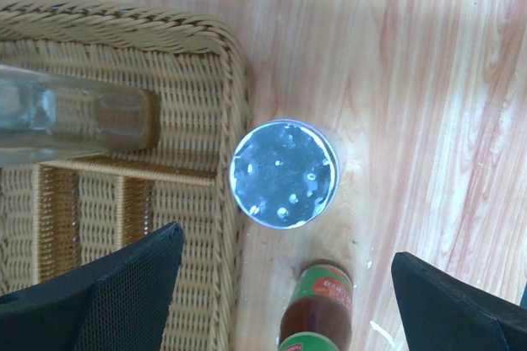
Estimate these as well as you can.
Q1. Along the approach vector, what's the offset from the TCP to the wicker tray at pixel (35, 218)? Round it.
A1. Approx. 12 cm.

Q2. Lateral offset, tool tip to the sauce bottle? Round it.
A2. Estimate: 2 cm to the right.

